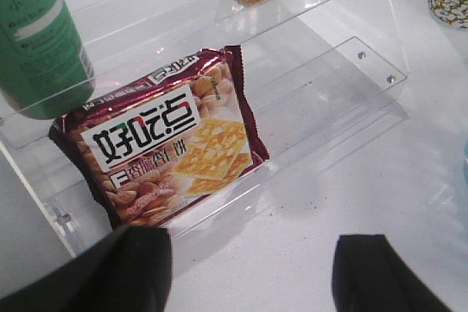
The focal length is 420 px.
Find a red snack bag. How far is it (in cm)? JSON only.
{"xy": [167, 139], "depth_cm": 31.3}
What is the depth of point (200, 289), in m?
0.34
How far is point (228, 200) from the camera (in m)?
0.39
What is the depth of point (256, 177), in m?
0.40
